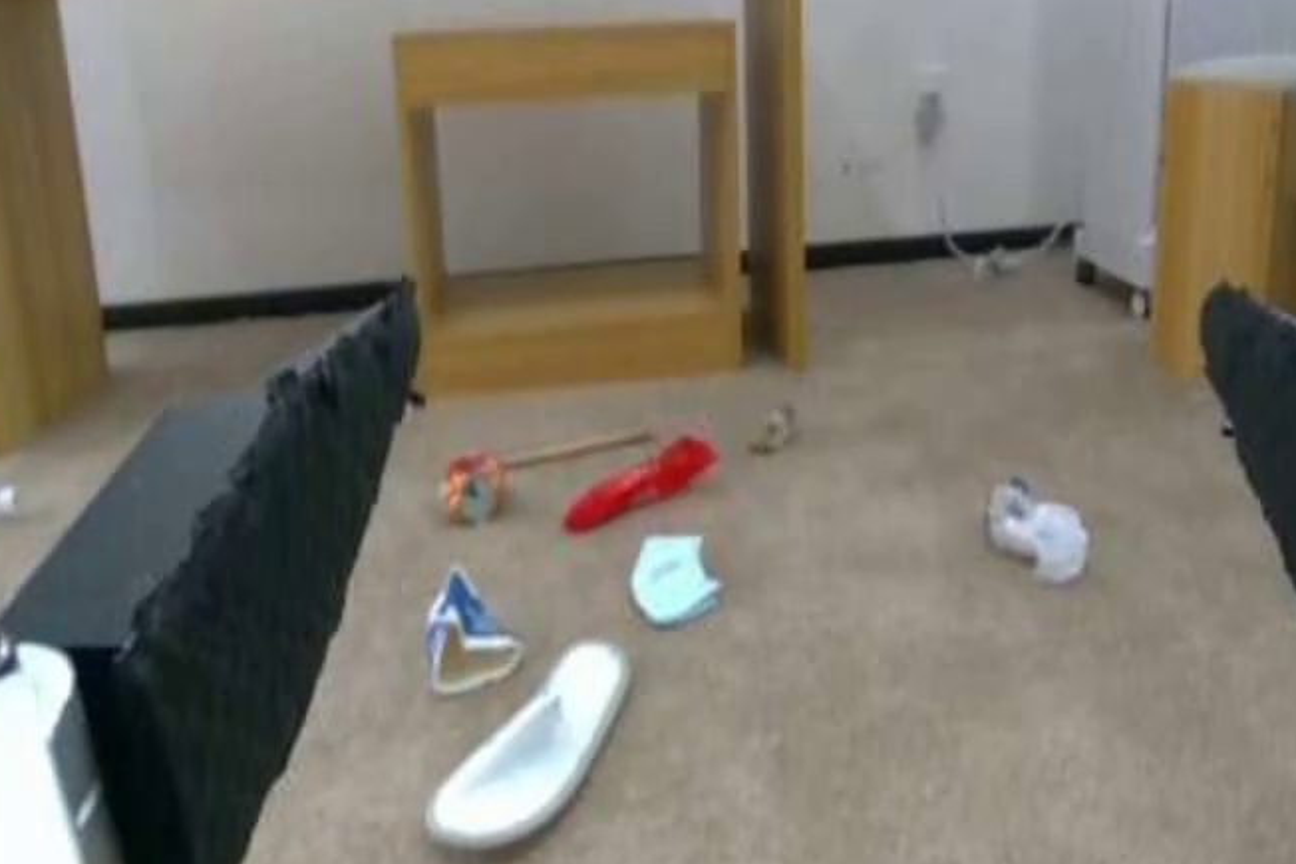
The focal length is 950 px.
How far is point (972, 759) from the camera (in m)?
0.864
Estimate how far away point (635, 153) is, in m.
2.256
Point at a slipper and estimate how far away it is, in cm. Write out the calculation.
Pixel: (519, 779)
Edge pixels: (454, 847), (627, 663)
Size in pixels = sqrt((627 - 454)^2 + (847 - 663)^2) = 253 px
Real size: about 23.0 cm
Depth = focal length * real size / size in pixels = 950 * 23.0 / 253 = 86.4 cm
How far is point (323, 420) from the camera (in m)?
0.080
